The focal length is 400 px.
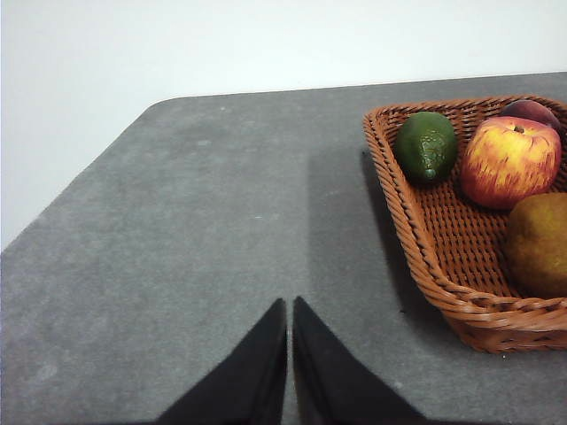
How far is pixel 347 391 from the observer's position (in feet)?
0.244

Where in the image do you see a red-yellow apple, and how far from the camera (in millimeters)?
[511, 161], 298 millimeters

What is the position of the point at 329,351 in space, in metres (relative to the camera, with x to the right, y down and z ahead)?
(0.009, 0.030, 0.089)

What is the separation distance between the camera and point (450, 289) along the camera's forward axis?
7.83 inches

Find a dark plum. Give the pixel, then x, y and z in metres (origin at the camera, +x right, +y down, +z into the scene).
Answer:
(532, 110), at (0.212, -0.090, 0.354)

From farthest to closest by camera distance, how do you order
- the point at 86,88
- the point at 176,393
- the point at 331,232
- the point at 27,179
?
the point at 27,179 > the point at 86,88 > the point at 331,232 > the point at 176,393

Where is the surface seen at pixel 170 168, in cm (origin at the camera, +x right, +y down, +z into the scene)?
(-14.2, -5.3, 47.8)

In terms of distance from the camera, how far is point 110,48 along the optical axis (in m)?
0.674

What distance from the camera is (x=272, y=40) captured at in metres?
0.660

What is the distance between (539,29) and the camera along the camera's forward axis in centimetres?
64.7

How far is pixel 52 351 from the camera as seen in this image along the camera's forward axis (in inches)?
10.23

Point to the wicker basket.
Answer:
[443, 266]

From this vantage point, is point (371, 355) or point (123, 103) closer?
point (371, 355)

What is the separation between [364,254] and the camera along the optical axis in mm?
319

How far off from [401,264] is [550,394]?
0.399 ft

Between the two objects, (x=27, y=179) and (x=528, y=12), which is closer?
(x=528, y=12)

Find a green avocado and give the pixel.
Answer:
(425, 146)

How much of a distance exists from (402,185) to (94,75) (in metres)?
0.623

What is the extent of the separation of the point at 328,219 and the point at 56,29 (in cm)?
59.5

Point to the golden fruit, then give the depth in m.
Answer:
(540, 243), 0.235 m

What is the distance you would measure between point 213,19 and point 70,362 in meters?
0.564

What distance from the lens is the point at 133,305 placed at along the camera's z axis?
0.291 metres
